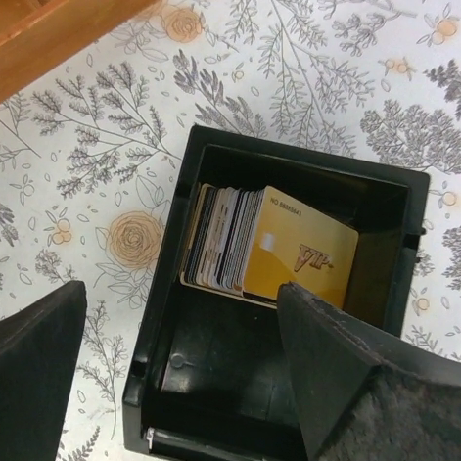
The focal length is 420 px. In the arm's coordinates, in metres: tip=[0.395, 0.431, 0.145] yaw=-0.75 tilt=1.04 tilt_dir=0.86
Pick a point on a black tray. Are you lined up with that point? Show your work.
Black tray: at (208, 396)
Where the gripper would land if it went straight down: (197, 297)
Gap right in the image ~ 0.006 m
Gap up in the image ~ -0.063 m
Image right, in the arm's axes = (cos(yaw), sin(yaw)) = (cos(-0.75), sin(-0.75)) = (0.732, -0.682)
Image up, in the arm's axes = (-sin(yaw), cos(yaw)) = (0.682, 0.732)
Move = gap right * image right + gap up * image up = 0.006 * (0.732, -0.682) + (-0.063) * (0.682, 0.732) = (-0.039, -0.050) m
Target = tip + move = (0.395, 0.431) + (-0.039, -0.050) = (0.356, 0.381) m
Distance to move = sqrt((-0.039)**2 + (-0.050)**2) = 0.063 m
Lined up (within 0.02 m)? 0.063 >= 0.02, so no
